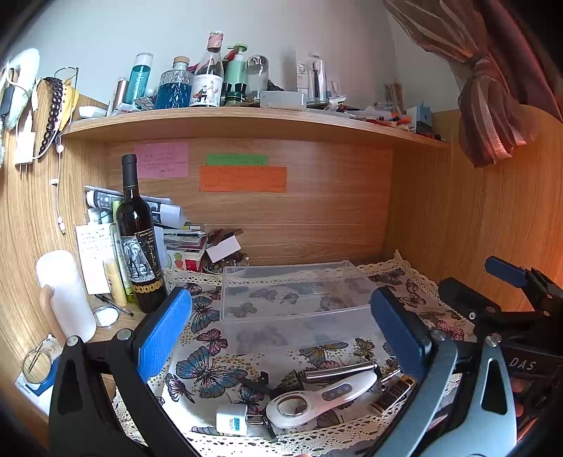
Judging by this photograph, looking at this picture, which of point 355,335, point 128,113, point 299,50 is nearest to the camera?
point 128,113

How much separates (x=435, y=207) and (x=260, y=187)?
1.380ft

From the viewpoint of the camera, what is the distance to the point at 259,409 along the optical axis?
18.4cm

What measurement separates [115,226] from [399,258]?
662mm

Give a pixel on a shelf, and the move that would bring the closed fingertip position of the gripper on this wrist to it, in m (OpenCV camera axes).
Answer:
(246, 121), offset (-0.053, -0.194, 0.166)

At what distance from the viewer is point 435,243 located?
16.11 inches

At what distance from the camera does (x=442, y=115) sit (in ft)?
1.112

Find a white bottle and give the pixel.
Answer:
(65,292)

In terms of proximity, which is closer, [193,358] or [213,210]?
[193,358]

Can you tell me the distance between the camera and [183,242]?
0.386 meters

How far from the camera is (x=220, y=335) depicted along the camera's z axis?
30.2cm

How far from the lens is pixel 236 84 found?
0.330 m

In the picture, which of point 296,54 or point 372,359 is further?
point 296,54

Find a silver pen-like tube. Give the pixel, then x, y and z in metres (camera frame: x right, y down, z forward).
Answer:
[338,371], at (0.075, 0.193, 0.234)

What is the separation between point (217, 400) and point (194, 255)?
0.290 metres

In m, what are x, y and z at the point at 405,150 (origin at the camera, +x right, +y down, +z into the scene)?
(0.335, -0.208, 0.494)

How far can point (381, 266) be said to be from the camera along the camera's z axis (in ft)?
1.756

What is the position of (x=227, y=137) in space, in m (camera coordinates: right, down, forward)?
(-0.125, -0.206, 0.459)

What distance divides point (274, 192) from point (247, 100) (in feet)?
0.859

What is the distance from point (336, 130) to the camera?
1.075ft

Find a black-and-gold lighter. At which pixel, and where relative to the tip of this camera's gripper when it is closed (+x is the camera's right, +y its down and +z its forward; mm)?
(391, 396), offset (134, 173, 48)

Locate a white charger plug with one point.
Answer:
[234, 422]

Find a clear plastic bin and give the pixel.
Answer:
(292,299)
